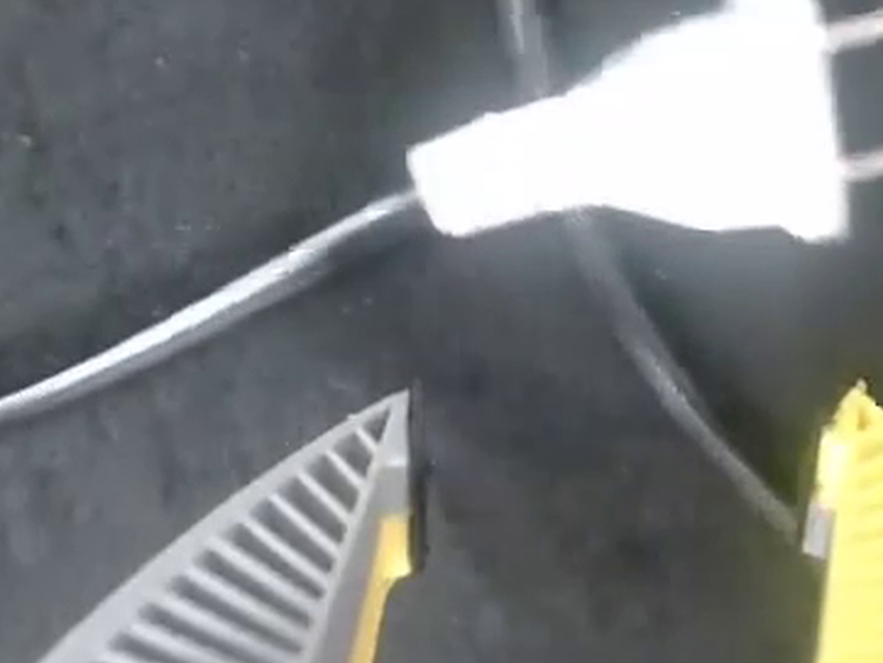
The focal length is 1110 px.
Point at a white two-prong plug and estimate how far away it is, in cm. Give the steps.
Position in the image: (673, 143)
Edge pixels: (686, 227), (689, 19)
Apparent size = √((689 - 686)² + (227 - 19)²) = 208 px
Actual size ≈ 2.3 cm
Distance from the camera = focal length · actual size / apparent size = 1110 · 2.3 / 208 = 12.3 cm
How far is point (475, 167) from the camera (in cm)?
12.6
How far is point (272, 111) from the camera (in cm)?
12.6
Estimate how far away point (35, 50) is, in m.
0.12
